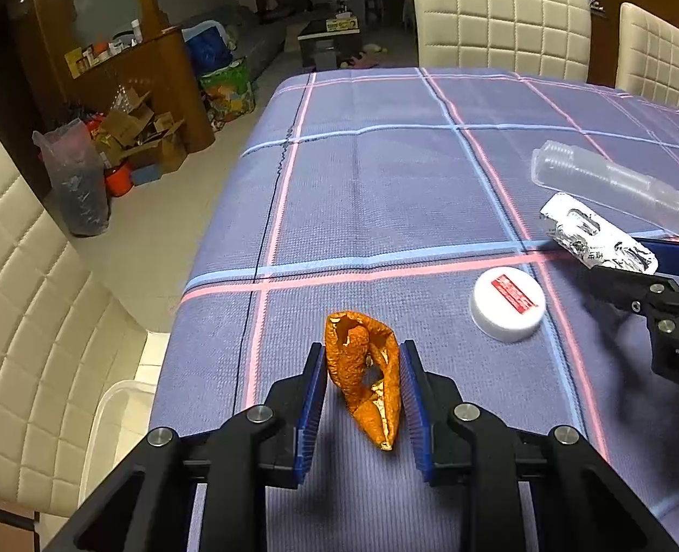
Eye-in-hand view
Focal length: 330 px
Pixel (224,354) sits 16.2 cm from the camera.
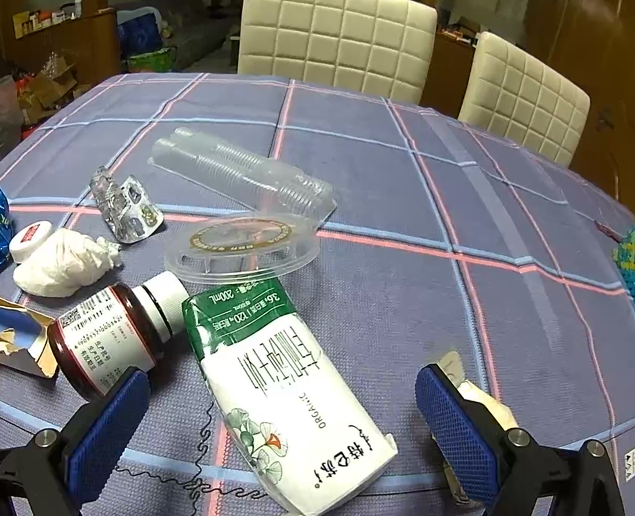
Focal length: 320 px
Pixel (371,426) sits 10.7 cm from the camera.
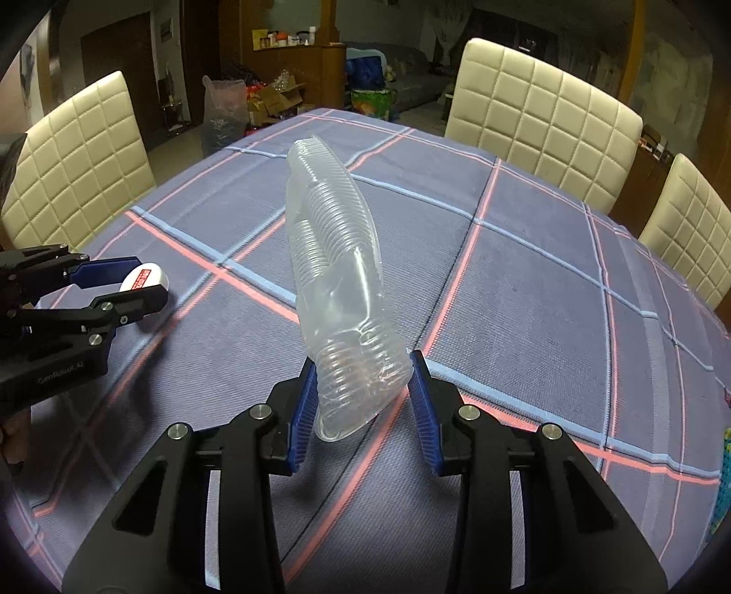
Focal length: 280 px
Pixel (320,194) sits 13.0 cm from the camera.
